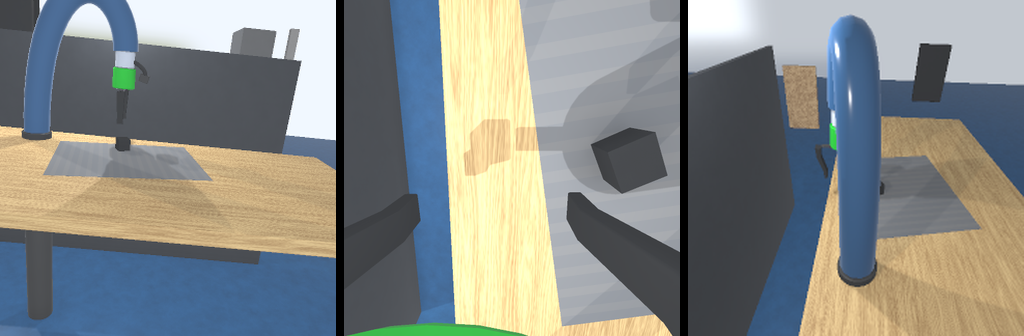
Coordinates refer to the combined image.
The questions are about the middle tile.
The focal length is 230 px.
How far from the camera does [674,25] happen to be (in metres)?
0.178

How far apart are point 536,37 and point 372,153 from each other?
67.3cm

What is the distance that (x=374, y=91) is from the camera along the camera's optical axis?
68.6 centimetres

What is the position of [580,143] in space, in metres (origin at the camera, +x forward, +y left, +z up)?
(0.202, -0.061, 0.022)

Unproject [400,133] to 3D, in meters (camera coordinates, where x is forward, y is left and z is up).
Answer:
(0.855, 0.426, 0.132)

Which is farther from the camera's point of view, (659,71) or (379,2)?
(379,2)

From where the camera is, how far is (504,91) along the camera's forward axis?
0.622 feet

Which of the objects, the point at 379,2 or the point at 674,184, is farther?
the point at 379,2

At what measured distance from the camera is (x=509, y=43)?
18.0 centimetres

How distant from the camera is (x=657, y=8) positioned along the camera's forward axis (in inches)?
6.88

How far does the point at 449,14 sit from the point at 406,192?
0.866 meters

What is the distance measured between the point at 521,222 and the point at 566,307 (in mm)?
116

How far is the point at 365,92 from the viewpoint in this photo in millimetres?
642

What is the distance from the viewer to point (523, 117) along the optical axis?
19.5cm

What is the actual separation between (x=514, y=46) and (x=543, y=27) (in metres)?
0.026

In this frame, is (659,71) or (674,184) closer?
(659,71)

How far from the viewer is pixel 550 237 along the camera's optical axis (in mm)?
227

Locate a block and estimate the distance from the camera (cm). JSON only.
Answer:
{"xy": [629, 159], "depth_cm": 16.9}
